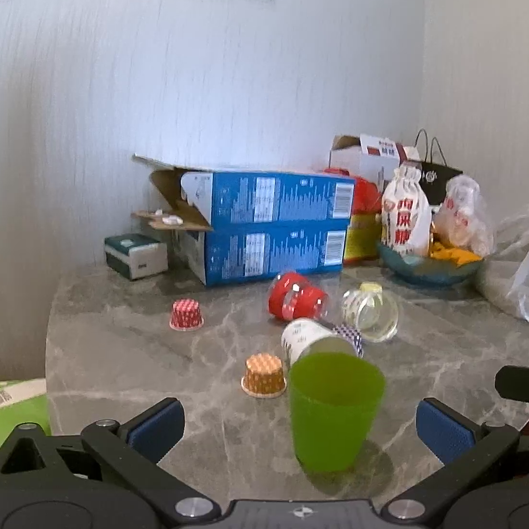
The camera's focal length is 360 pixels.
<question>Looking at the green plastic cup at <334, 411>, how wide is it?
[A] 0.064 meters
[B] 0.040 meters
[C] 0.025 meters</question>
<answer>[A] 0.064 meters</answer>
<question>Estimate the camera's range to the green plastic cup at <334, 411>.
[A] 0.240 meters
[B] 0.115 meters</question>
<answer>[A] 0.240 meters</answer>
